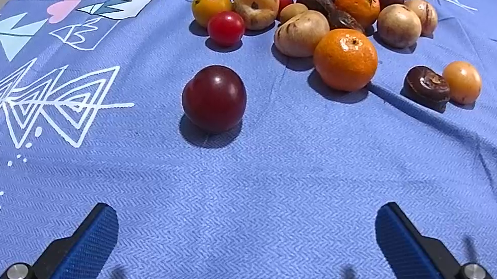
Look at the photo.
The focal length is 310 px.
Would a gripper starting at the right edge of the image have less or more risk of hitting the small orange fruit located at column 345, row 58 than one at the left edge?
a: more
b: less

a

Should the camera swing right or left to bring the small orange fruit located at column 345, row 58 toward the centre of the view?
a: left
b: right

b

